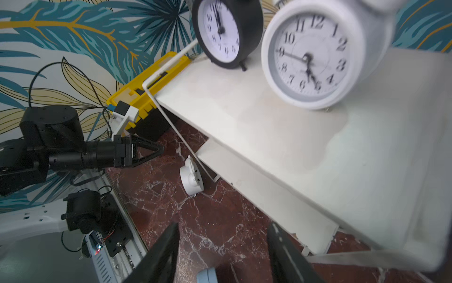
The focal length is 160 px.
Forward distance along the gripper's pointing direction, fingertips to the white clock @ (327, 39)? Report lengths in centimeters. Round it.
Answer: ~7 cm
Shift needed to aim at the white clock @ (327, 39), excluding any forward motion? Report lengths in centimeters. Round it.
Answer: Right by 7 cm / up by 10 cm
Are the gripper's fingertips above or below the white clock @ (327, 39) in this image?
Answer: Below
